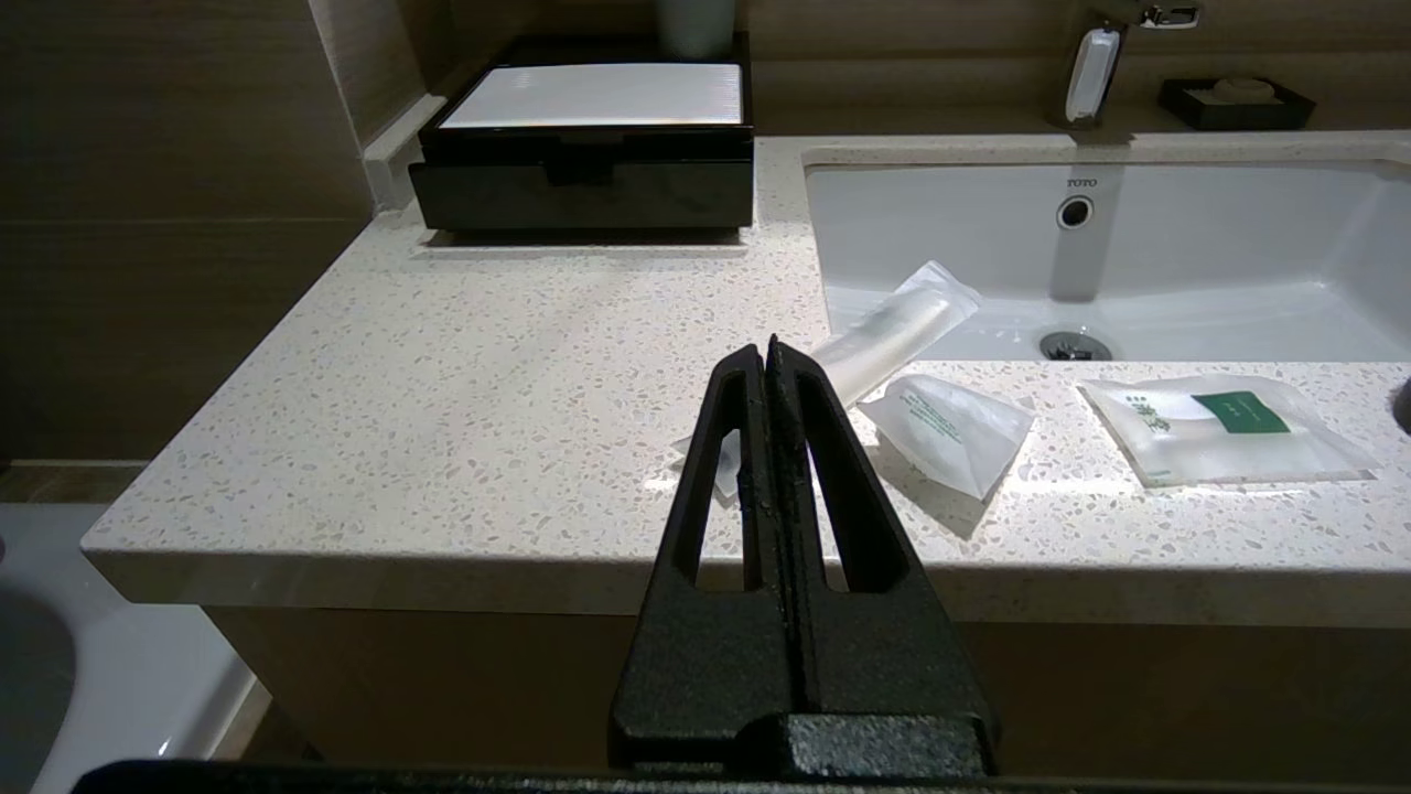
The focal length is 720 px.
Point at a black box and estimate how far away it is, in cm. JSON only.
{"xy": [654, 174], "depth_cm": 43.4}
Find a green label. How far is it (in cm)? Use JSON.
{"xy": [1247, 417], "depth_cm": 31.0}
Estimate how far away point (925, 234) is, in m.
0.625
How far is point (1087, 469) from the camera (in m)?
0.299
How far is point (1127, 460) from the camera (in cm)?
30.2
